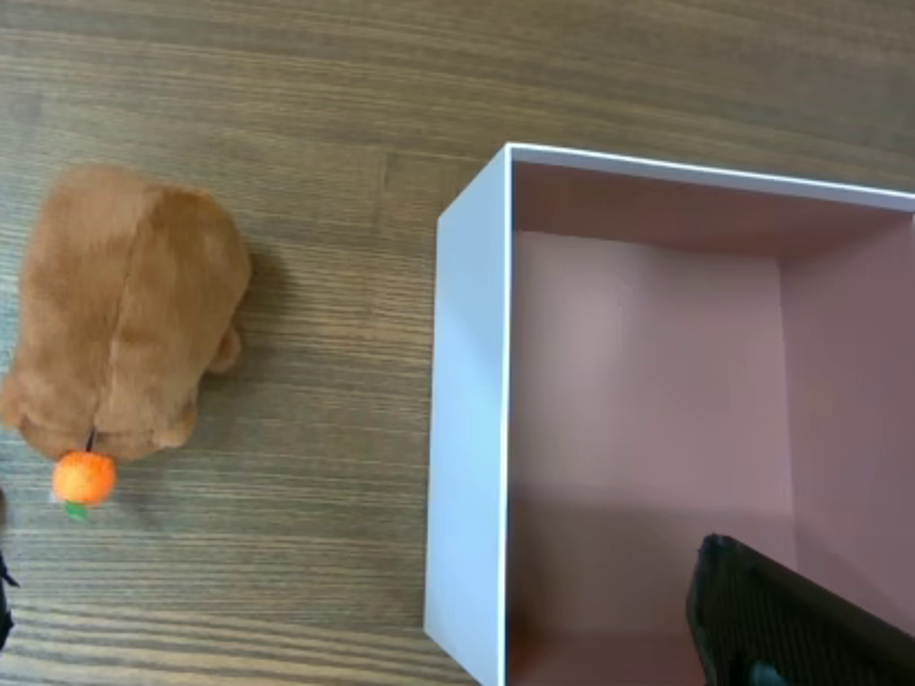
Q1. With pixel x growing to the right, is the gripper's x-coordinate smaller or larger than the brown plush bear's in the camera image?
(a) smaller
(b) larger
A1. (b) larger

Q2. With a left-right mirroring error, which side of the gripper would the brown plush bear show up on in the camera image, right or left?
(a) right
(b) left
A2. (a) right

